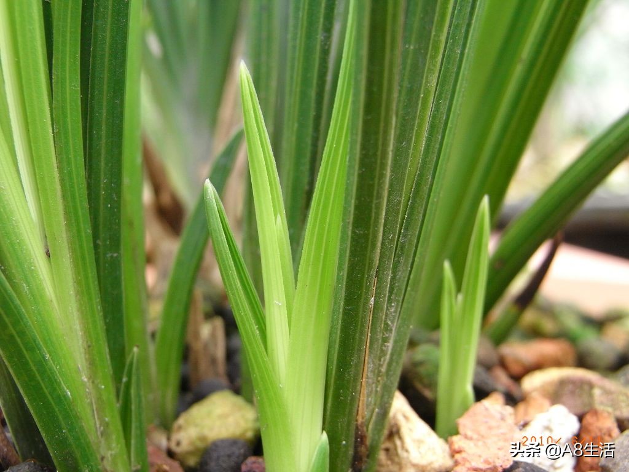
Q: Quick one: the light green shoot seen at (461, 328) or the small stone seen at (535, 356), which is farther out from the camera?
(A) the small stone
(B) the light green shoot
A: A
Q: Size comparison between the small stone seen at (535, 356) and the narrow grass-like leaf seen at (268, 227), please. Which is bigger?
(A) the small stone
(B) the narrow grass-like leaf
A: B
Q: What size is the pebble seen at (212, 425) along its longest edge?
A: 0.017 m.
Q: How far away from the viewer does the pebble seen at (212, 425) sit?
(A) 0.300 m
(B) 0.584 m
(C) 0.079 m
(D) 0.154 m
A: D
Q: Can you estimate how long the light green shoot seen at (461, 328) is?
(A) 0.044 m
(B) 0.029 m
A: A
